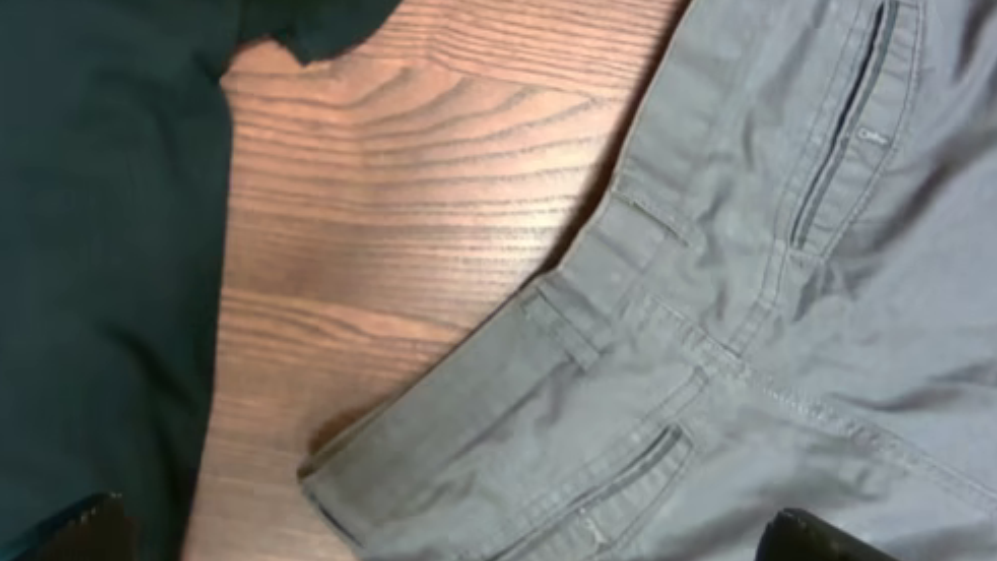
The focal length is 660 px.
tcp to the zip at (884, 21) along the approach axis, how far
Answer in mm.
In the pointing direction, the distance still to close between the jaws and the zip at (884, 21) is 287 mm.
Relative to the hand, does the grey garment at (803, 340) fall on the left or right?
In this image, the grey garment at (803, 340) sits on the gripper's right.
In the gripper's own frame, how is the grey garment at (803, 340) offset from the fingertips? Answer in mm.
In the end effector's own frame, reaching the grey garment at (803, 340) takes a move of 181 mm to the right, 96 mm down and 224 mm forward.
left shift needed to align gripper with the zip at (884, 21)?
No.
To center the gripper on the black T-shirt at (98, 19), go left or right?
To line up with the black T-shirt at (98, 19), the gripper must shift left.
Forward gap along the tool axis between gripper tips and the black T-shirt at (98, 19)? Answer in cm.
Along where the gripper points, the separation between its tips and the black T-shirt at (98, 19) is 24.0 cm.
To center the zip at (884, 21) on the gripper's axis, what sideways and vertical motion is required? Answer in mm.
The in-plane displacement from the gripper axis to the zip at (884, 21) amounts to 218 mm to the right and 53 mm up.
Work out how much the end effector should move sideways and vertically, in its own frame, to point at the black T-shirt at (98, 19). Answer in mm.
The sideways and vertical offset from the gripper's axis to the black T-shirt at (98, 19) is 154 mm to the left and 56 mm up.
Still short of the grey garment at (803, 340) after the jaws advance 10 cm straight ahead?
Yes.
